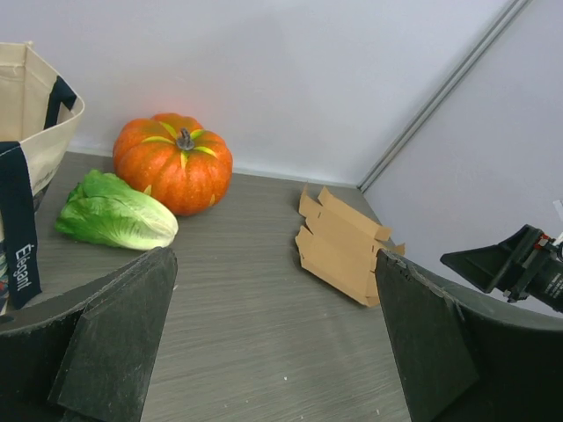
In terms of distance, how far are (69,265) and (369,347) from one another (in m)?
0.57

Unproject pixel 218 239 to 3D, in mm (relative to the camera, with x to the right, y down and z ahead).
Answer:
(-130, 54, 705)

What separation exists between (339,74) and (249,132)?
0.25m

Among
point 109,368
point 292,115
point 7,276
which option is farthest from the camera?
point 292,115

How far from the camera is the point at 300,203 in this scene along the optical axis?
916 millimetres

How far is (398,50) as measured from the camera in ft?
2.70

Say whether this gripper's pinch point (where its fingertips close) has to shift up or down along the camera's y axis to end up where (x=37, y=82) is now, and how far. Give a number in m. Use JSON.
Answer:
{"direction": "up", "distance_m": 0.189}

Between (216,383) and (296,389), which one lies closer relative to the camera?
(216,383)

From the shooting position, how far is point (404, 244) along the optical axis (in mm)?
977

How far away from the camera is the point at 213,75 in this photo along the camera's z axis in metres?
0.70

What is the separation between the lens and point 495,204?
2.745 feet

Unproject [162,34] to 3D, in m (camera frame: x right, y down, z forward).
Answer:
(-0.213, -0.316, 0.608)

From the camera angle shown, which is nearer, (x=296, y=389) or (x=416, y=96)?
(x=296, y=389)

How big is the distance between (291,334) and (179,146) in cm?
40.8

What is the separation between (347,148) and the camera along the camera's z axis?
3.355ft

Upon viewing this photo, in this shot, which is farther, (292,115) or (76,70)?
(292,115)

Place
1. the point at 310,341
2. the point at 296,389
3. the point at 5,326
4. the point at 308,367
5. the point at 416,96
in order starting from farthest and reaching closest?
the point at 416,96 → the point at 310,341 → the point at 308,367 → the point at 296,389 → the point at 5,326

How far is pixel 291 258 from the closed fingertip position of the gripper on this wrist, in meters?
0.63

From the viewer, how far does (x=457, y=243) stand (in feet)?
2.98

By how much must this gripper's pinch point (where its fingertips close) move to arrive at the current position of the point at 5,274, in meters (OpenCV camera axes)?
(-0.312, 0.052, 0.240)

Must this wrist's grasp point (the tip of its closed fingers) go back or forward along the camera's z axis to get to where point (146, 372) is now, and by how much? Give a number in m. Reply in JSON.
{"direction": "back", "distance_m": 0.032}

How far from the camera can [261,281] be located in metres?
0.68

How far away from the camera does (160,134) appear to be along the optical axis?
645 mm

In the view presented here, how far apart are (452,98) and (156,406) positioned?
38.88 inches

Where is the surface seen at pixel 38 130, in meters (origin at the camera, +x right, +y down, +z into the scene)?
(-0.335, -0.113, 0.468)

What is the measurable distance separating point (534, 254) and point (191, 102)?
0.65 metres

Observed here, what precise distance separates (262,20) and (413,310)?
0.68 meters
